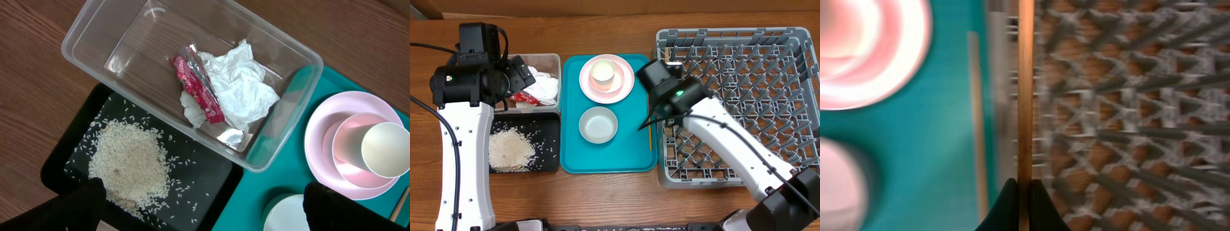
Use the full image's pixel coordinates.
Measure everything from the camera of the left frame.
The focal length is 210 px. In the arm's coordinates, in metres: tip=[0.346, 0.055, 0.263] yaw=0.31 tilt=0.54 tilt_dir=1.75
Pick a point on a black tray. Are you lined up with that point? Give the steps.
Black tray: at (205, 173)
Spot straight below the gripper: (193, 147)
Offset right in the image: about 0.020 m
Offset up in the image: about -0.044 m
Image right, in the arm's axes = (cos(yaw), sin(yaw)) = (cos(0.31), sin(0.31)) = (0.952, 0.305)
Image up, in the arm's axes = (-sin(yaw), cos(yaw)) = (-0.305, 0.952)
Move = offset right * image right + offset up * image up = 0.020 * (0.952, 0.305) + (-0.044) * (-0.305, 0.952) = (0.032, -0.036) m
Goal = tip + move = (0.346, 0.055) + (0.032, -0.036) = (0.378, 0.019) m
Distance to move = sqrt(0.032^2 + (-0.036)^2) = 0.048 m
Lined up (within 0.02 m)? 0.048 >= 0.02, so no
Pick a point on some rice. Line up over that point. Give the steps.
Rice: at (131, 160)
Spot straight below the gripper: (193, 147)
Offset right in the image: about -0.106 m
Offset up in the image: about -0.022 m
Image right, in the arm's axes = (cos(yaw), sin(yaw)) = (cos(0.31), sin(0.31)) = (0.952, 0.305)
Image up, in the arm's axes = (-sin(yaw), cos(yaw)) = (-0.305, 0.952)
Move = offset right * image right + offset up * image up = -0.106 * (0.952, 0.305) + (-0.022) * (-0.305, 0.952) = (-0.094, -0.053) m
Goal = tip + move = (0.346, 0.055) + (-0.094, -0.053) = (0.252, 0.002) m
Distance to move = sqrt((-0.094)^2 + (-0.053)^2) = 0.108 m
Lined up before moving (within 0.02 m)? 0.108 >= 0.02, so no
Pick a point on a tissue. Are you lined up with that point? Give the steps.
Tissue: at (240, 83)
Spot straight below the gripper: (193, 147)
Offset right in the image: about 0.074 m
Offset up in the image: about 0.106 m
Image right, in the arm's axes = (cos(yaw), sin(yaw)) = (cos(0.31), sin(0.31)) = (0.952, 0.305)
Image up, in the arm's axes = (-sin(yaw), cos(yaw)) = (-0.305, 0.952)
Move = offset right * image right + offset up * image up = 0.074 * (0.952, 0.305) + 0.106 * (-0.305, 0.952) = (0.038, 0.123) m
Goal = tip + move = (0.346, 0.055) + (0.038, 0.123) = (0.384, 0.178) m
Distance to move = sqrt(0.038^2 + 0.123^2) = 0.129 m
Lined up (within 0.02 m)? 0.129 >= 0.02, so no
